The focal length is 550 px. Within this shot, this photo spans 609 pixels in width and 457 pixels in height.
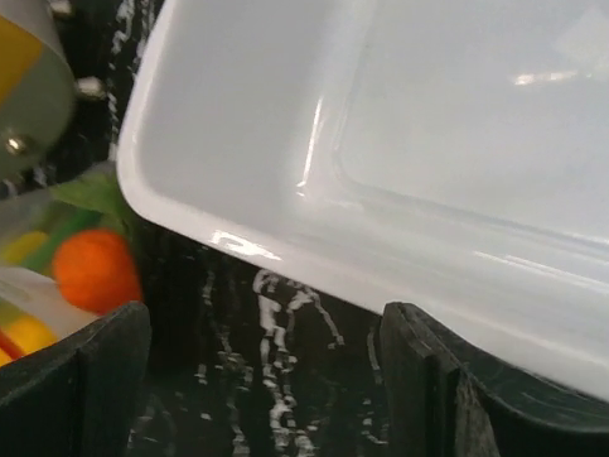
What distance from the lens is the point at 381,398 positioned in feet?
1.207

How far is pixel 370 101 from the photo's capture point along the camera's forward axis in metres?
0.407

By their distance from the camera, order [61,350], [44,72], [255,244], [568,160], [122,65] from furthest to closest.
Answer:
[122,65] > [44,72] > [568,160] > [255,244] > [61,350]

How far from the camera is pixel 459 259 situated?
355mm

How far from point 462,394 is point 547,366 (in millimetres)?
147

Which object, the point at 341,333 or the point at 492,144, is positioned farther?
the point at 341,333

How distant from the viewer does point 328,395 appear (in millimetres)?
389

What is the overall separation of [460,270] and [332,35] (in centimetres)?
21.0

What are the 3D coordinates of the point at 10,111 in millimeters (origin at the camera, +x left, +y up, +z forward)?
(276, 109, 510)

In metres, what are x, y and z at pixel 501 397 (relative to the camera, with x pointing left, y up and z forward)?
(-0.029, -0.025, 0.080)

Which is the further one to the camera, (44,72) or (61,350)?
(44,72)

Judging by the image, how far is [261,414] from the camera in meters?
0.416

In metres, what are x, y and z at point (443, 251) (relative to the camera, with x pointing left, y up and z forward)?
(-0.091, -0.016, 0.361)

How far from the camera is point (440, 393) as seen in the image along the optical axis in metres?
0.093

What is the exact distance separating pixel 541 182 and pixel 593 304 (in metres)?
0.078

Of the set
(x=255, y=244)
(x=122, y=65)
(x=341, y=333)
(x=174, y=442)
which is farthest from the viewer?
(x=122, y=65)

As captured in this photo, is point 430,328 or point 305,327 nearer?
point 430,328

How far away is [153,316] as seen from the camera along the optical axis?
1.610 ft

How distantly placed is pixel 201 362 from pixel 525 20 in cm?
34.9

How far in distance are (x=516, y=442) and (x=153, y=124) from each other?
0.300m

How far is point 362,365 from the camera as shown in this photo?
379 mm

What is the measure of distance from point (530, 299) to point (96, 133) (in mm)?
450

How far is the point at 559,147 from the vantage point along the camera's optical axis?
33.2 centimetres
